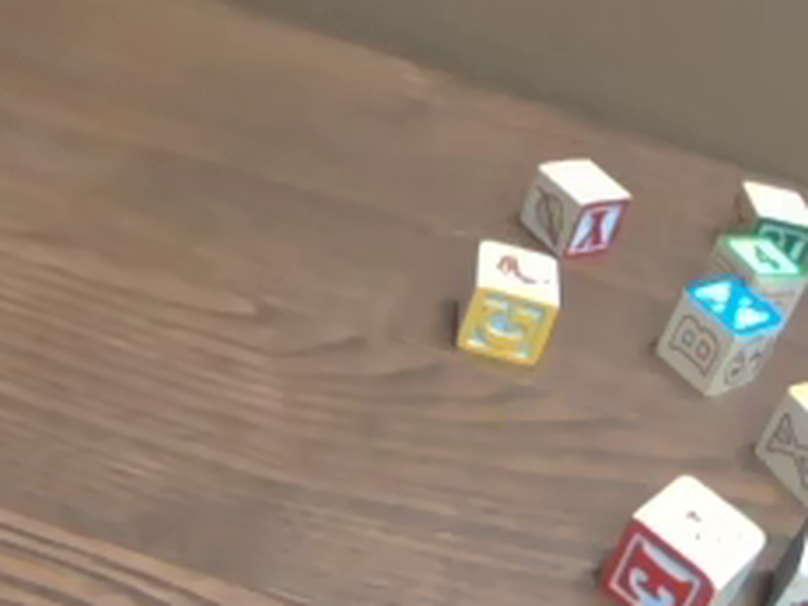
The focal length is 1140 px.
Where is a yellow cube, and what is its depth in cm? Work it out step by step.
Position in the image: (515, 274)
Edges: (498, 359), (525, 251)
Apparent size = √((525 - 498)² + (359 - 251)²) = 111 px
Real size ≈ 4.1 cm
Depth = focal length · real size / apparent size = 1140 · 4.1 / 111 = 42.1 cm
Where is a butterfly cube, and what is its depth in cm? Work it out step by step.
Position in the image: (687, 551)
Edges: (634, 516), (730, 603)
Apparent size = √((730 - 634)² + (603 - 516)²) = 130 px
Real size ≈ 3.4 cm
Depth = focal length · real size / apparent size = 1140 · 3.4 / 130 = 29.8 cm
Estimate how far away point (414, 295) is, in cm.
43.4
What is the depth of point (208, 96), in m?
0.53
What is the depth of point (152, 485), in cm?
32.2
